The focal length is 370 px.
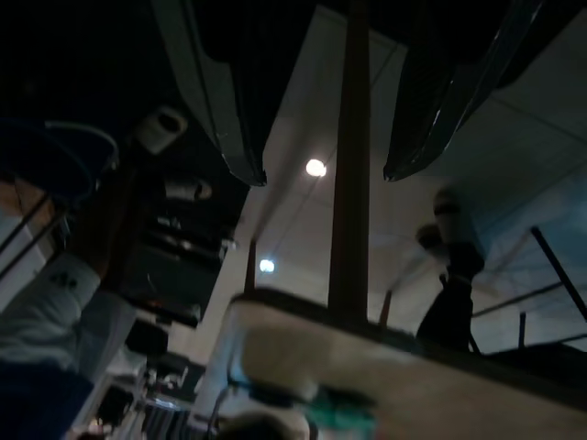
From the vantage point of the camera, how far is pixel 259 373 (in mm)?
447

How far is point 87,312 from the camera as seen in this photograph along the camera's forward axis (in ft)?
3.063

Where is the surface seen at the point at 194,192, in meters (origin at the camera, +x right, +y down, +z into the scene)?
(-0.356, -0.119, 1.318)

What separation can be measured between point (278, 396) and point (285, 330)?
241 millimetres

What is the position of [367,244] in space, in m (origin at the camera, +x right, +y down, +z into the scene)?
(0.100, 0.025, 0.493)

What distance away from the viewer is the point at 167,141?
1.156 meters

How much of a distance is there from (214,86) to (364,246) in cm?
43.3

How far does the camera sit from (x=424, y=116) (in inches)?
3.17

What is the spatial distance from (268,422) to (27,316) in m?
0.686

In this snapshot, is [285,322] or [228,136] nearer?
[228,136]

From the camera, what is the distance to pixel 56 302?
34.34 inches

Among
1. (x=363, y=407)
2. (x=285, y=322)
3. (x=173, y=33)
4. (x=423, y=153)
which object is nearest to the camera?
(x=173, y=33)

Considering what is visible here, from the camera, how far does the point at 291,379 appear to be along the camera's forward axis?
43.3cm

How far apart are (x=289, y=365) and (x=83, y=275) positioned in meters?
0.741

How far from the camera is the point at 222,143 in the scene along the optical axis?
8.1 cm

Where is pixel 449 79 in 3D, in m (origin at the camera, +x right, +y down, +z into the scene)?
(0.030, -0.028, 0.069)

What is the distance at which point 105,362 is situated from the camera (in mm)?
937

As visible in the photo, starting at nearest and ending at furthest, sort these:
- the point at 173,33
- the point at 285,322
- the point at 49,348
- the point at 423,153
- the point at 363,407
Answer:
the point at 173,33 → the point at 423,153 → the point at 285,322 → the point at 363,407 → the point at 49,348

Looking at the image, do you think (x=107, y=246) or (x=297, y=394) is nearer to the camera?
(x=297, y=394)

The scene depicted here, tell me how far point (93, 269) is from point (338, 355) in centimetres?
83.0

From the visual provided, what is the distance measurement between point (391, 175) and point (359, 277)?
1.149ft

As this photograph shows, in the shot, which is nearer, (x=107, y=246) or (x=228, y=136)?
(x=228, y=136)

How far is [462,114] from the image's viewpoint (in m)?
0.074
